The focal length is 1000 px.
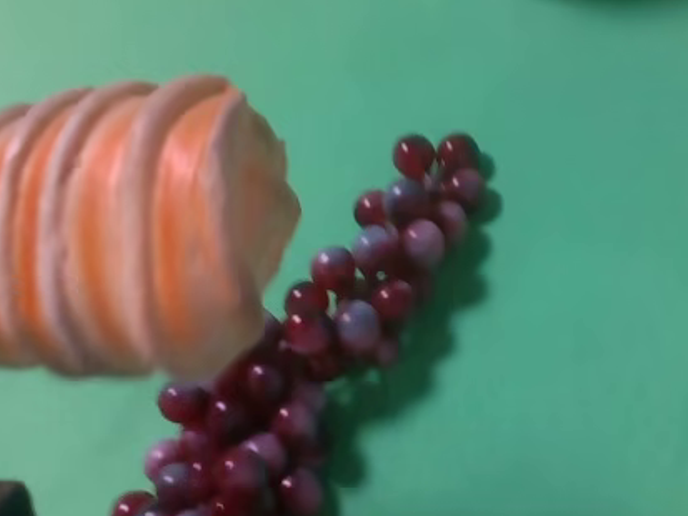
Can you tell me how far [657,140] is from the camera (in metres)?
0.42

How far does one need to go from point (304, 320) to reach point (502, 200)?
0.11 metres

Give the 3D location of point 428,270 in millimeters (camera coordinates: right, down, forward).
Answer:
(36, 5, 421)

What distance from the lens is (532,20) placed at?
0.49m

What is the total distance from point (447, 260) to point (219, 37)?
23.1 centimetres

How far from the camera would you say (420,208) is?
0.42 m

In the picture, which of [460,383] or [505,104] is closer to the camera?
[460,383]

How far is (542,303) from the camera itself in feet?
1.32

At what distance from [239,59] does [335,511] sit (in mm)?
280

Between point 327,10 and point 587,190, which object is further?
point 327,10

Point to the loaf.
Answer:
[115,248]

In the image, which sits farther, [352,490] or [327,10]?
[327,10]

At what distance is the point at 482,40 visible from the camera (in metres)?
0.49

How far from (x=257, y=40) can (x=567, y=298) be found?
262 mm

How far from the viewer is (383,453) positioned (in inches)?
15.76

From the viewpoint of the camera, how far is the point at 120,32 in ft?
2.08

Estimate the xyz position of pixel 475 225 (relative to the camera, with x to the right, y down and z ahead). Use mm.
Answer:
(58, -14, 439)

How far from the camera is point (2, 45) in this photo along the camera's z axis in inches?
26.78
